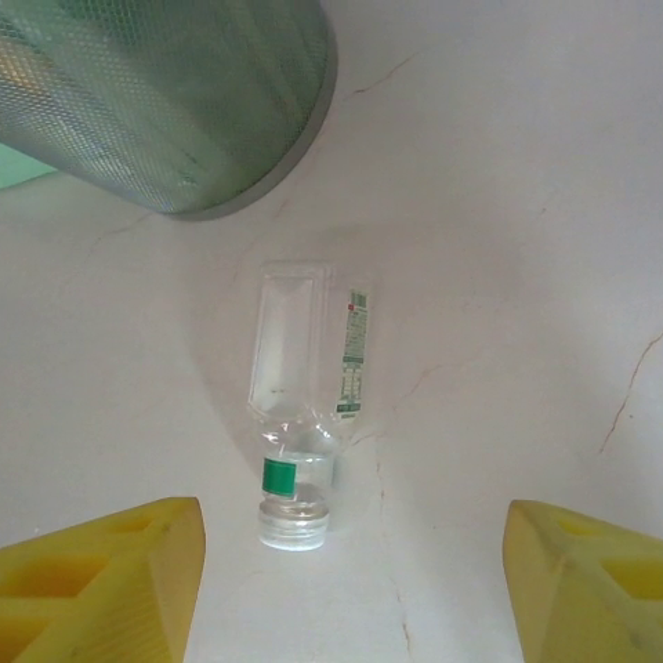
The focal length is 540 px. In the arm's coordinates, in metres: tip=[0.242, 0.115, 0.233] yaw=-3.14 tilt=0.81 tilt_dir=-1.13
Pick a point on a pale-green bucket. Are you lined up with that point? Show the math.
Pale-green bucket: at (144, 97)
Where the gripper would land, going straight down: (520, 488)
Gap right in the image ~ -0.163 m
Gap up in the image ~ 0.199 m
Image right, in the arm's axes = (cos(yaw), sin(yaw)) = (cos(-3.14), sin(-3.14)) = (-1.000, -0.002)
Image up, in the arm's axes = (-sin(yaw), cos(yaw)) = (0.002, -1.000)
Move = gap right * image right + gap up * image up = -0.163 * (-1.000, -0.002) + 0.199 * (0.002, -1.000) = (0.163, -0.199) m
New position = tip + move = (0.242, 0.115) + (0.163, -0.199) = (0.405, -0.084) m
Length of the move = sqrt(0.163**2 + (-0.199)**2) = 0.257 m
Lined up (within 0.02 m)? 0.257 >= 0.02, so no
